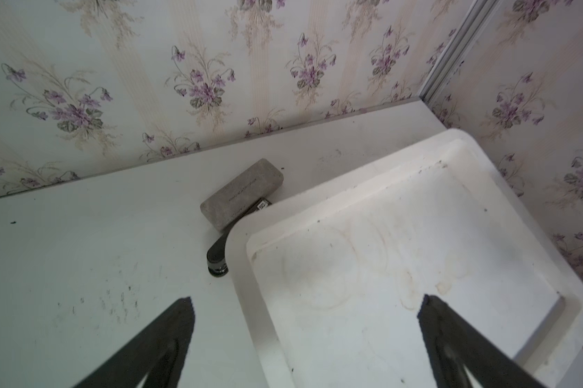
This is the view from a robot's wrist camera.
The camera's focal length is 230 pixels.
Question: Need the left-right offset of the grey rectangular block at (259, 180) wrt the fingertips. In inches, please.
Answer: Best guess: 3.8 inches to the left.

Question: The grey rectangular block — how far ahead of the fingertips along the approach axis (inches)?
Answer: It's 14.1 inches.

